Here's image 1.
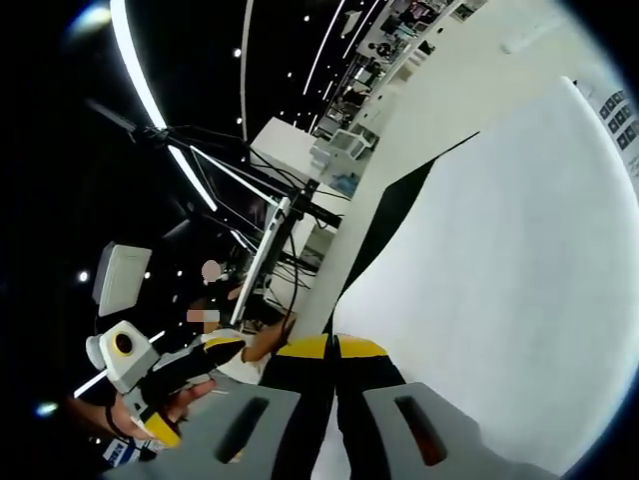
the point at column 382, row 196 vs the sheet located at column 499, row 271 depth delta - 8.9in
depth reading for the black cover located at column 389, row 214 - 9.9in
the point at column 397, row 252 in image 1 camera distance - 7.5in
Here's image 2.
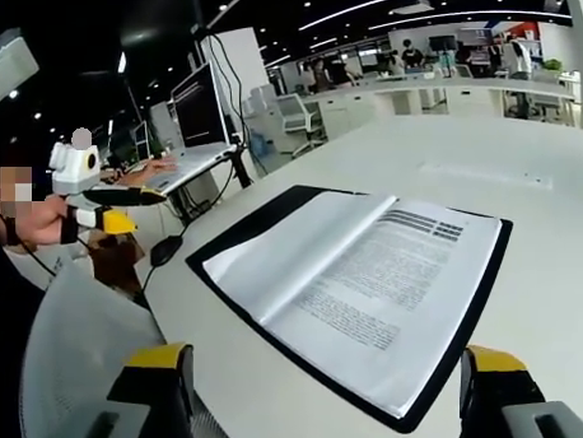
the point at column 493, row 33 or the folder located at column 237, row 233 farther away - the point at column 493, row 33
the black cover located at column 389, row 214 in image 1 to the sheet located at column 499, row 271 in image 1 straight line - 7.1in
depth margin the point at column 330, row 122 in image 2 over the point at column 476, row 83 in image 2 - 45.3in
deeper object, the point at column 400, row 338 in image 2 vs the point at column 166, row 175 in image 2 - the point at column 166, row 175 in image 2
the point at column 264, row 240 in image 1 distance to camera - 15.0in
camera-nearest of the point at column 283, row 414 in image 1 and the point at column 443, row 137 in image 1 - the point at column 283, row 414 in image 1
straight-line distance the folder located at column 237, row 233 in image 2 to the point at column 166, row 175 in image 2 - 13.9in
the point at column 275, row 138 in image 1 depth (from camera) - 162.1in
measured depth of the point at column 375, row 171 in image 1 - 16.2in
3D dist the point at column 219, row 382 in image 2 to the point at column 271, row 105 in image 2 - 151.0in
